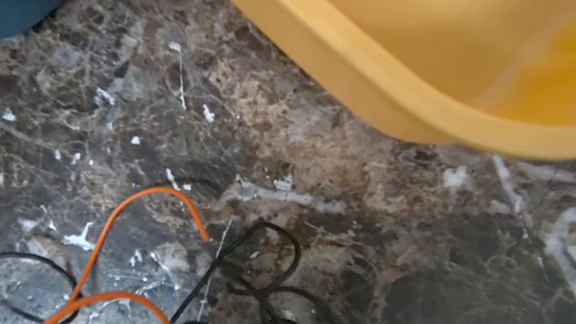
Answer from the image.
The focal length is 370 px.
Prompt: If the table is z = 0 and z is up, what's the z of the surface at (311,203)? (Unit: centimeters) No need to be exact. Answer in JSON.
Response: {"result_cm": 0}

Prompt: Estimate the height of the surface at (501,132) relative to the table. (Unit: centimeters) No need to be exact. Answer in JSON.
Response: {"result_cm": 7}

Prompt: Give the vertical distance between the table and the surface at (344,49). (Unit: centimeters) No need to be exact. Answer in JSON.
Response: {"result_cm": 7}

